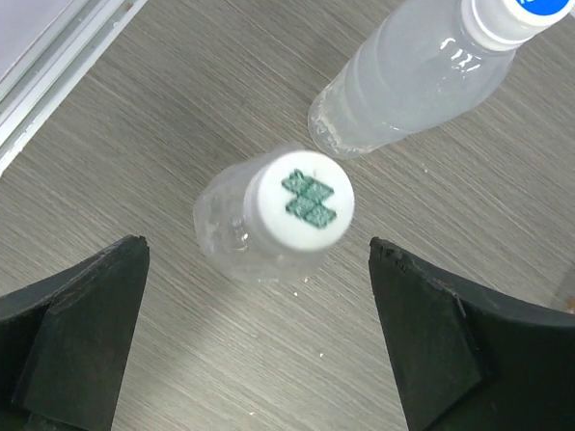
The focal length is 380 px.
**Question:** Suppose a person claims the bottle at [443, 50] is closer to the lens than the white cap at [299, 200]. Is that person right or wrong?
**Answer:** wrong

**Question:** With y pointing up, when moving the mouse from the bottle at [443, 50] to the white cap at [299, 200], is the vertical offset negative or positive?
**Answer:** negative

**Question:** To check whether a tray fits between them, you run a ruler from the white cap at [299, 200] toward the bottle at [443, 50]. Which way in the picture does it point, right or left?
**Answer:** right

**Question:** If some code reports x(the bottle at [443, 50]) < x(the white cap at [299, 200]) for this photo, which way across the image, left or right, does its x-axis run?
**Answer:** left

